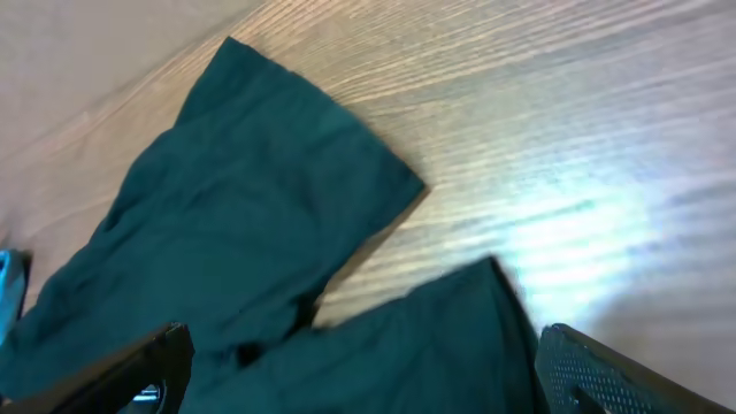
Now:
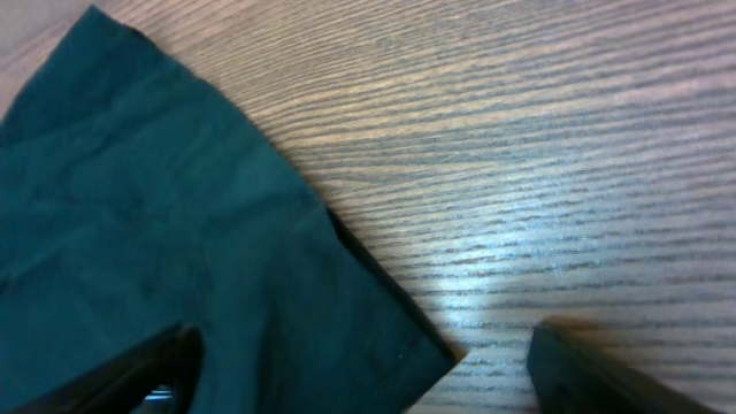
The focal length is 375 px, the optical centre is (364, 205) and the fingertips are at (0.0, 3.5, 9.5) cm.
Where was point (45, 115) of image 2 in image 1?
[205, 102]
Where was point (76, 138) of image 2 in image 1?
[226, 113]
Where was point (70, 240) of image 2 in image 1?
[230, 169]
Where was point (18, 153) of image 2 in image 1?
[194, 125]
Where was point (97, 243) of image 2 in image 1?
[248, 166]
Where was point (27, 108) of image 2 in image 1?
[194, 100]
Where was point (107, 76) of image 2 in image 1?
[238, 76]
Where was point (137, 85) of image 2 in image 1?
[255, 79]
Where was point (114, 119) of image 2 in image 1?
[246, 100]
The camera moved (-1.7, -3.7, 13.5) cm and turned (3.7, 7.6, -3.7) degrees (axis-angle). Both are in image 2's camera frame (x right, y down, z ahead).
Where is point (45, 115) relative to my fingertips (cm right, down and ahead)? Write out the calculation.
Match in image 1: (205, 102)
Lens distortion: small
Without the rotation = (205, 102) rotated by (-3.7, -7.6, 3.7) degrees = (153, 110)
Shift in x = 153 − 45 = 108 px
Pixels from centre = 153 − 364 = -211 px
Depth = (focal length × move right − pixels from centre × move ahead) / shift = (375 × (-1.7) − (-211) × 13.5) / 108 = (-637.5 − (-2848.5)) / 108 = 2211 / 108 = 20.5 cm
Right of the camera ≈ -17.7 cm
Down from the camera ≈ -5.0 cm
Offset = (right, down, depth) − fingertips = (-17.7, -5.0, 20.5) − (0.0, 3.5, 9.5) = (-17.7, -8.5, 11.0) cm
Between the fingers? no
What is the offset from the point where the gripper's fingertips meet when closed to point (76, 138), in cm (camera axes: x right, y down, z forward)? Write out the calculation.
Match in image 1: (226, 113)
Lens distortion: small
Without the rotation = (226, 113) rotated by (-3.7, -7.6, 3.7) degrees = (175, 123)
Shift in x = 175 − 76 = 99 px
Pixels from centre = 175 − 364 = -189 px
Depth = (focal length × move right − pixels from centre × move ahead) / shift = (375 × (-1.7) − (-189) × 13.5) / 99 = (-637.5 − (-2551.5)) / 99 = 1914 / 99 = 19.3 cm
Right of the camera ≈ -15.1 cm
Down from the camera ≈ -3.5 cm
Offset = (right, down, depth) − fingertips = (-15.1, -3.5, 19.3) − (0.0, 3.5, 9.5) = (-15.1, -7.0, 9.8) cm
Between the fingers? no
